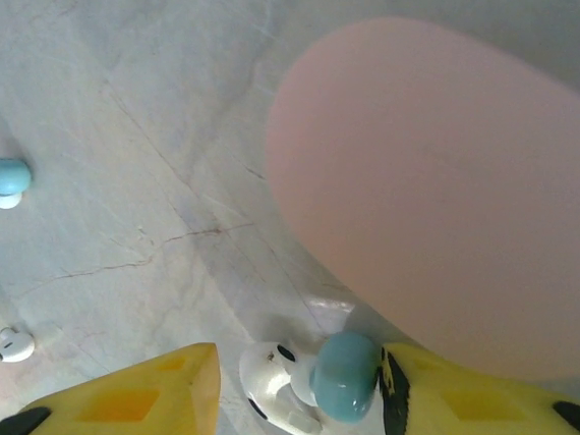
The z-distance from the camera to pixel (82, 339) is 18.4 centimetres.
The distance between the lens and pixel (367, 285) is 9.3 centimetres.
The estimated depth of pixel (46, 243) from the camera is 17.6 centimetres.
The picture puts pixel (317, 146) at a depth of 8.9 centimetres.
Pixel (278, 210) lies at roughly 10.1 centimetres from the camera.
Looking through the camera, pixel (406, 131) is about 7.8 centimetres away.
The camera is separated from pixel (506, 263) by 7.5 centimetres.
